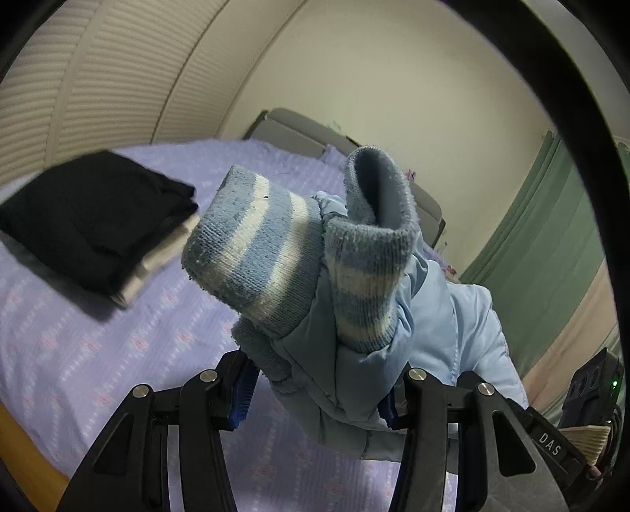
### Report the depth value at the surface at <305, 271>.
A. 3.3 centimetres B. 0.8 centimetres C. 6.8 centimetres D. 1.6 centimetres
C

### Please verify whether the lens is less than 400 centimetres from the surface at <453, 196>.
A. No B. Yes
B

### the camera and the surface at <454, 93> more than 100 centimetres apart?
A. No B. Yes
B

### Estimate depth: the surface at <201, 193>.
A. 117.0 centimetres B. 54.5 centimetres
B

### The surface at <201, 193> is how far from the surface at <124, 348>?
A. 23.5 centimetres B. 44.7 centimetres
B

